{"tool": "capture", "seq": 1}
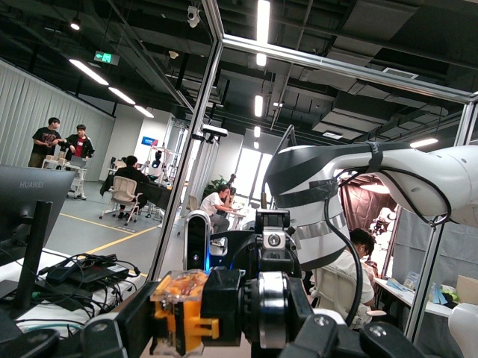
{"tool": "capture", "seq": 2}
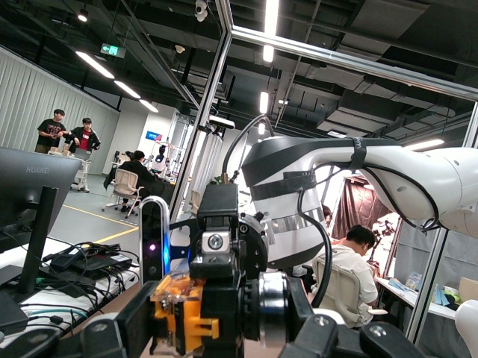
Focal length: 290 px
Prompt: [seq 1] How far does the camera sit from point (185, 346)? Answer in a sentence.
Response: It's 13.2 cm away.

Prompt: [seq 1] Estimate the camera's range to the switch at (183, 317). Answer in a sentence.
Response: It's roughly 13.3 cm from the lens.

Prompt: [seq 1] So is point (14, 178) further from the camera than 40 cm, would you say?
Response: Yep

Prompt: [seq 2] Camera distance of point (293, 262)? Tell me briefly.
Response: 38.6 cm.

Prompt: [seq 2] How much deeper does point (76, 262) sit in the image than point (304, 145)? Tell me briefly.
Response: Estimated 60.6 cm.

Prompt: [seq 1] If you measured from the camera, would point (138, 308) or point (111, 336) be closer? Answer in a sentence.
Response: Point (111, 336) sits closer.

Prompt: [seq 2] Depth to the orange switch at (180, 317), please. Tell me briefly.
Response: Approximately 12.3 cm.

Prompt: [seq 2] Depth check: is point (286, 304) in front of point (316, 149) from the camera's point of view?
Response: Yep

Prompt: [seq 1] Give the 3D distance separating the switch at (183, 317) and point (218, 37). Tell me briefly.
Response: Looks like 132.9 cm.

